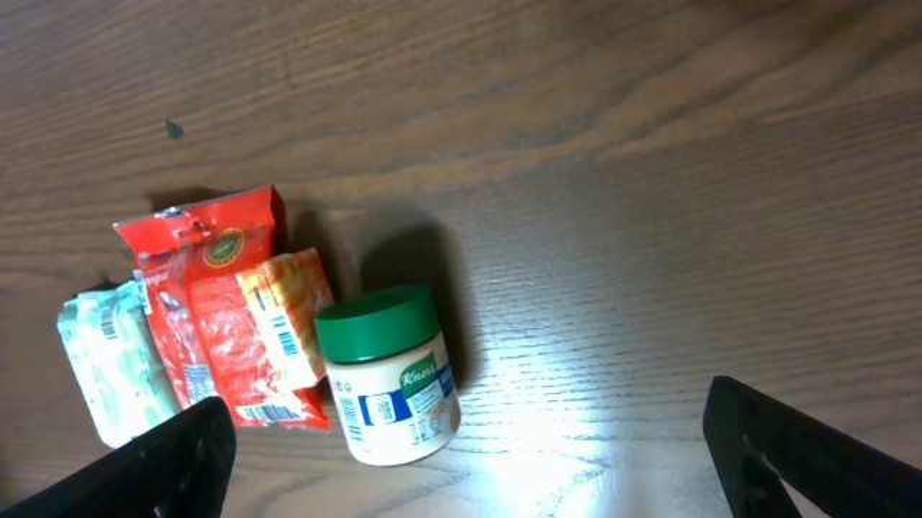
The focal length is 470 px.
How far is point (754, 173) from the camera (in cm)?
22.7
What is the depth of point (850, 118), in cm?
21.2
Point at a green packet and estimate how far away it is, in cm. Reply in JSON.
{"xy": [104, 330], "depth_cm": 33.6}
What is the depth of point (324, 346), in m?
0.245
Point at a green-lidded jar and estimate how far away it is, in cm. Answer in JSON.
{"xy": [379, 331], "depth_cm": 23.2}
